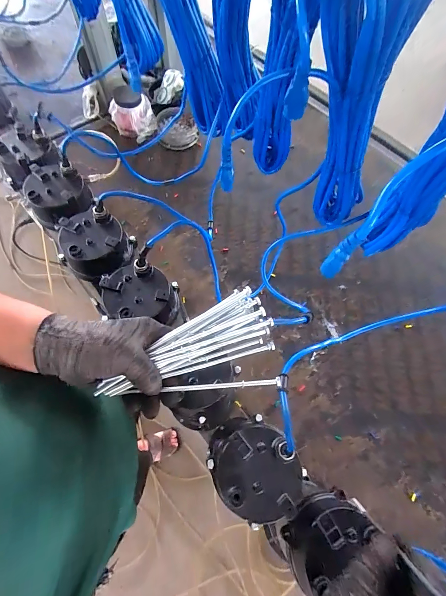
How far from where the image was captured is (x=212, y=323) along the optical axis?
13.40 inches

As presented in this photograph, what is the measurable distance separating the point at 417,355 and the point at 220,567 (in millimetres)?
1079

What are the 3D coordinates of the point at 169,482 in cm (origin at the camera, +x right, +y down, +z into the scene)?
(-23.0, 78.5, 124.1)

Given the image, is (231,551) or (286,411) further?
(231,551)

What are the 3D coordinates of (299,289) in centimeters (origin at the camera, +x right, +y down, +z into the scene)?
(20.4, -2.3, 77.0)

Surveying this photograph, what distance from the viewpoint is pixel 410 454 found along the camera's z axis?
24.37 inches

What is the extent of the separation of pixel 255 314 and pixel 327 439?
44.7 cm

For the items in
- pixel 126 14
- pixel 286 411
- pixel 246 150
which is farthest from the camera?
pixel 246 150

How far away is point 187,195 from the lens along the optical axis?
88.8cm

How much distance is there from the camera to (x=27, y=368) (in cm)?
30.6

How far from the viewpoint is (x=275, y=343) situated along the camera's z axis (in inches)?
28.11

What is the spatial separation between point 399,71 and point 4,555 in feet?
3.508

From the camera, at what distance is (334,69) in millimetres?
298

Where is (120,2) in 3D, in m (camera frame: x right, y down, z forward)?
(-0.190, -0.549, 0.541)

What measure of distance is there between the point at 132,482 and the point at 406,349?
2.197ft

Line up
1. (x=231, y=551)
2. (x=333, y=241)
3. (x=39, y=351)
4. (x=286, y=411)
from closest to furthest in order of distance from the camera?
1. (x=39, y=351)
2. (x=286, y=411)
3. (x=333, y=241)
4. (x=231, y=551)

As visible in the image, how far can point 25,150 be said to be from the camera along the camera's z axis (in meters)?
0.605

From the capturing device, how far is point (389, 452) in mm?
619

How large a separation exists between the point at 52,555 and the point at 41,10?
156.8 centimetres

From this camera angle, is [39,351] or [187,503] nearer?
[39,351]

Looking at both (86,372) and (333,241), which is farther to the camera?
(333,241)

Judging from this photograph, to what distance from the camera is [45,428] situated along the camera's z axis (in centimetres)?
27.6

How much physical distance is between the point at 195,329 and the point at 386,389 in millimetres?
554
